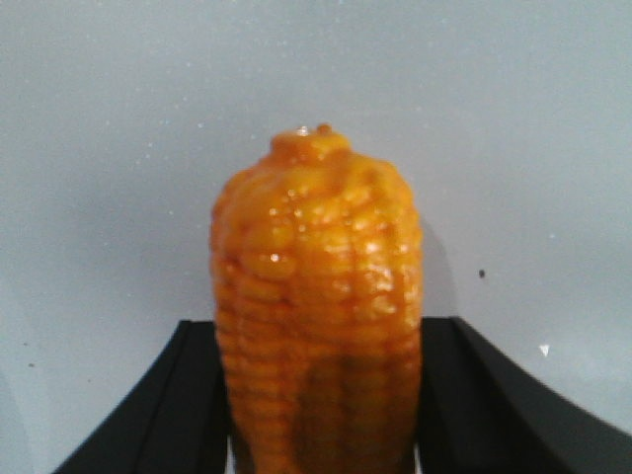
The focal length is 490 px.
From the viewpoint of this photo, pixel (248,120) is twelve centimetres away.
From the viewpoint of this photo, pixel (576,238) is eleven centimetres away.
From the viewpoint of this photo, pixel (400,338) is eight centimetres away.
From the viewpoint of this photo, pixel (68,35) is twelve centimetres away.
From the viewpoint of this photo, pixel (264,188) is eight centimetres away.
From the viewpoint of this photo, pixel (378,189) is eight centimetres away.
